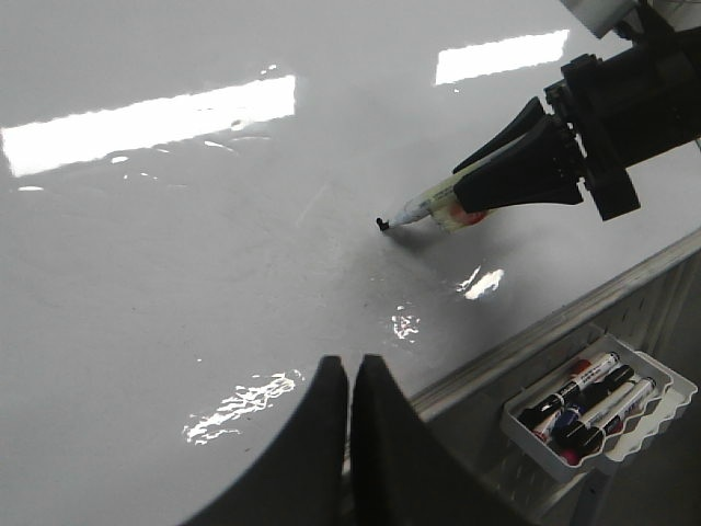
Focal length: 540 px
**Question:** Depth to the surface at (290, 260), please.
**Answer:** ~34.3 cm

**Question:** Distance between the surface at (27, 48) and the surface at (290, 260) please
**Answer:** ~18.9 cm

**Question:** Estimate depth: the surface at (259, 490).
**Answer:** ~6.6 cm

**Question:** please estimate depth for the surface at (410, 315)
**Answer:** ~37.5 cm

